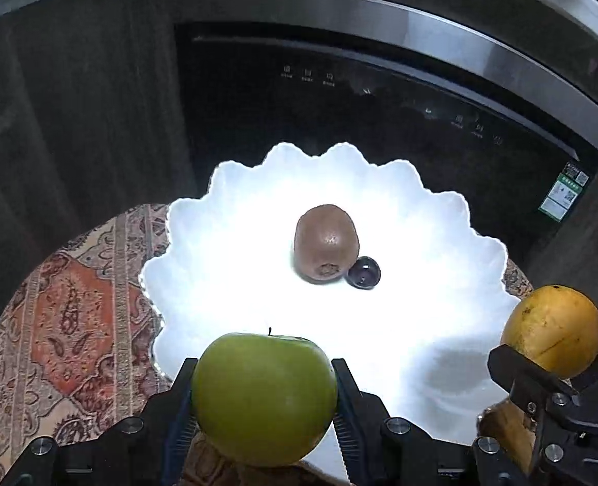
Query: please estimate depth for the surface at x=23, y=367
Measure in centimeters. A rough figure will do. Reply in plain English.
Result: The surface at x=23, y=367 sits about 18 centimetres away.
Query: At what distance from the camera does the surface at x=410, y=244 appear? Measure in centimeters. A rough figure will do. Reply in plain English.
Result: That's 30 centimetres.
Query: Distance between the surface at x=23, y=367 and the surface at x=134, y=229 please
Measure in centimeters. A rough figure will do. Reply in plain English.
Result: About 18 centimetres, straight-line.
Query: Tell me how far into the scene the surface at x=493, y=454 sits, measured from the camera. Measure in centimeters. A rough figure will do. Reply in plain English.
Result: The depth is 6 centimetres.
Query: What distance separates the surface at x=305, y=374 from the camera? Measure in centimeters. A rough figure will do. Reply in plain English.
Result: About 8 centimetres from the camera.
Query: Say the depth of the surface at x=362, y=318. Measure in centimeters. A rough figure will do. Reply in plain English.
Result: Estimated at 25 centimetres.
Query: From where this photo was taken, how far away is the surface at x=134, y=229? Measure in centimeters. A rough figure will do. Reply in plain English.
Result: Estimated at 30 centimetres.
Query: 30 centimetres: is the surface at x=113, y=298 farther than that from the camera? (yes/no)
Result: No.
